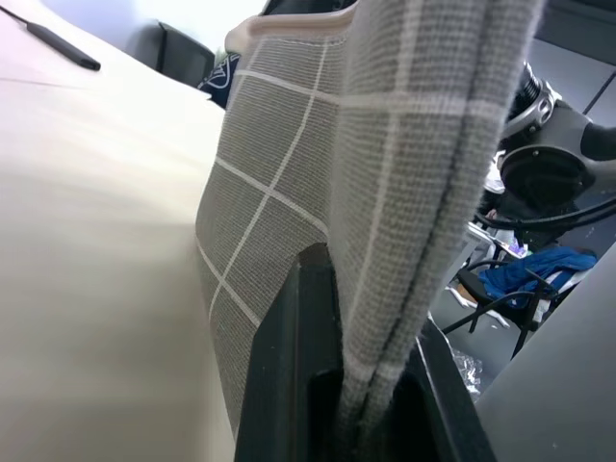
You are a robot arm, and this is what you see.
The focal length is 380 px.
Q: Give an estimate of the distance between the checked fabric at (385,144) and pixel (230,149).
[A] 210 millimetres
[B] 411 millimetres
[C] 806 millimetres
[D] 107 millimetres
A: D
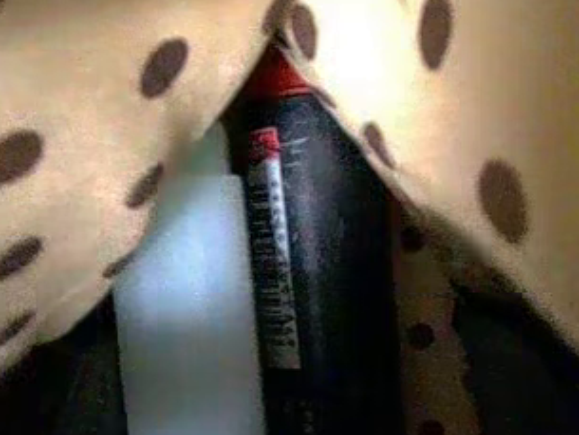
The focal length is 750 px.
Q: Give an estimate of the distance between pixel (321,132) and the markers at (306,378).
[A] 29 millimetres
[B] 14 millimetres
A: A
